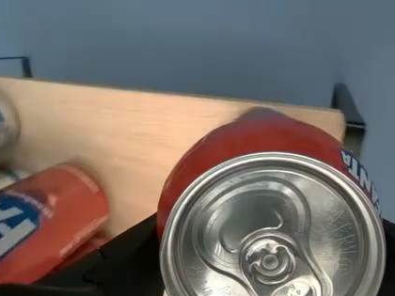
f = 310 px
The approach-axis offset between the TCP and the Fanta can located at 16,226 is 69 millimeters.
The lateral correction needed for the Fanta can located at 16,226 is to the left.
